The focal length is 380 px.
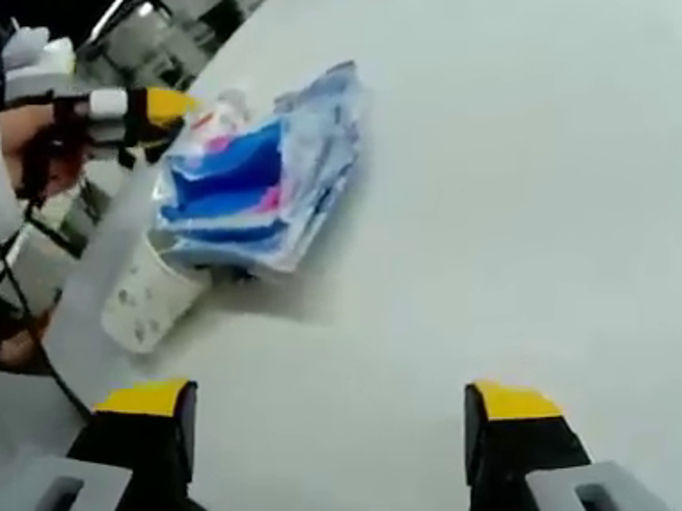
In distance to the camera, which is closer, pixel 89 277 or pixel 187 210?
pixel 187 210

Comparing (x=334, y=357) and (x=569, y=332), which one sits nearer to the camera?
(x=569, y=332)

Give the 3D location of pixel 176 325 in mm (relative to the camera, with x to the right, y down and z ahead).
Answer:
(-131, 60, 280)

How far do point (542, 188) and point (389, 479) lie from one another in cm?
15.7

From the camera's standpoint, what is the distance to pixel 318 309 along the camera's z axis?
0.701ft

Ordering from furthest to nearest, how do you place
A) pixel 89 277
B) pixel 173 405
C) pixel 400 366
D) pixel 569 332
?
1. pixel 89 277
2. pixel 400 366
3. pixel 569 332
4. pixel 173 405

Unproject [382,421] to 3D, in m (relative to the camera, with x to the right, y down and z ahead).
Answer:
(0.019, 0.076, 0.159)

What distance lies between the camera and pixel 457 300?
0.564 ft

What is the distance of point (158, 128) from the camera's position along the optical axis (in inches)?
11.06

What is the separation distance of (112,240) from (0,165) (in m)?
0.288

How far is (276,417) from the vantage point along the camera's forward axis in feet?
0.620

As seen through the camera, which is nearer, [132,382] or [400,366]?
[400,366]

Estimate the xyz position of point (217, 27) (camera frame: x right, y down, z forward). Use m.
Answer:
(-1.098, -2.011, 2.764)

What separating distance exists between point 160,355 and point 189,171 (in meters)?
0.151

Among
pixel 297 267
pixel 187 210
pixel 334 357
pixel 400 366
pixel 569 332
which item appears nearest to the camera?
pixel 569 332

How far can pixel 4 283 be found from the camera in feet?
4.031

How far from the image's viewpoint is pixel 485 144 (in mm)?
209

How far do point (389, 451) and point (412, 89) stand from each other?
0.844 feet

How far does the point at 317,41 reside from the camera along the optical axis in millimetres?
459

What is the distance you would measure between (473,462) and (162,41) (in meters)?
4.546

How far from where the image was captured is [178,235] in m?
0.261

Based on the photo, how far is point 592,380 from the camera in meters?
0.118

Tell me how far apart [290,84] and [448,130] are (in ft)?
0.848
